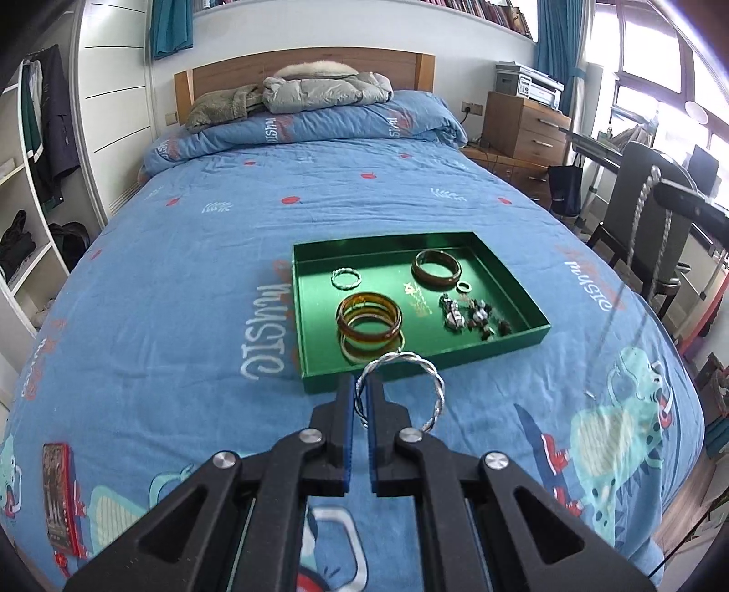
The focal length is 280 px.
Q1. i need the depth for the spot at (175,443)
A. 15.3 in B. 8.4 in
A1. B. 8.4 in

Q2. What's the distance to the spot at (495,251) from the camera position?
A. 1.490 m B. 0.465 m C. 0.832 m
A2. B. 0.465 m

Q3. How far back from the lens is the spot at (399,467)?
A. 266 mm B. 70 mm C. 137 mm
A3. B. 70 mm

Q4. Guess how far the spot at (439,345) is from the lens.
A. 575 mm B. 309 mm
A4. B. 309 mm

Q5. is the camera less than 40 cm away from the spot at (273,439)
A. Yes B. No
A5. A. Yes

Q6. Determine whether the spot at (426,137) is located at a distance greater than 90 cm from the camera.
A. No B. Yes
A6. B. Yes

